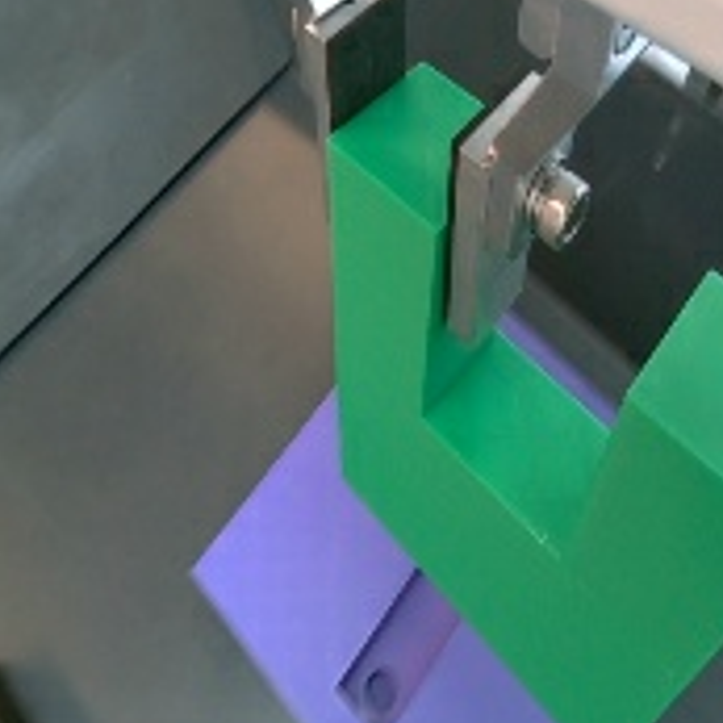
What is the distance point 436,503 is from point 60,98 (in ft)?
1.529

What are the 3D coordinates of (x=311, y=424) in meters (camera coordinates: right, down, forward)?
(-0.031, 0.030, 0.413)

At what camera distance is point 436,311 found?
0.455ft

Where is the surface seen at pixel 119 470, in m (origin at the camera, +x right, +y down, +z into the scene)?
(-0.173, 0.059, 0.469)

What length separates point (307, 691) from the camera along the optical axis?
0.354 meters

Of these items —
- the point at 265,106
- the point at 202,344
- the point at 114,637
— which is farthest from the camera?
the point at 265,106

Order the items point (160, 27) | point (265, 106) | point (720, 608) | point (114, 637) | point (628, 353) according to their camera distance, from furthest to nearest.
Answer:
point (265, 106) → point (160, 27) → point (628, 353) → point (114, 637) → point (720, 608)

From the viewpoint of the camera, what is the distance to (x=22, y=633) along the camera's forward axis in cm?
43.1

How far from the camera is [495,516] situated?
0.497ft

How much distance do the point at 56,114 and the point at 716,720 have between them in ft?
1.846

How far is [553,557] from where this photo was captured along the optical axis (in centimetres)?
14.1

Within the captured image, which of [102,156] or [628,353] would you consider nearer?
[628,353]

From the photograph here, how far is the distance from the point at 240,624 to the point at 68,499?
171mm

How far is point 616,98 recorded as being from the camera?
1.302 ft

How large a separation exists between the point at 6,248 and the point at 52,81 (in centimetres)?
10.3

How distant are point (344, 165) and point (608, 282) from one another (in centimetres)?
37.4

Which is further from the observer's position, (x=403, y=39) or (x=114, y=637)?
(x=114, y=637)

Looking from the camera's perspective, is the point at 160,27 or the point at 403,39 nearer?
the point at 403,39

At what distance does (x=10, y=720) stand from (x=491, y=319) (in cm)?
38.0

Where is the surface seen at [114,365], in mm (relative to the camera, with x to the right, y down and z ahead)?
(-187, 3, 500)

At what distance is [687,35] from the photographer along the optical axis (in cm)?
6.8

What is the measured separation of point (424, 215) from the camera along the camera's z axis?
0.126 meters

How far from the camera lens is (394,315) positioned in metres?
0.146
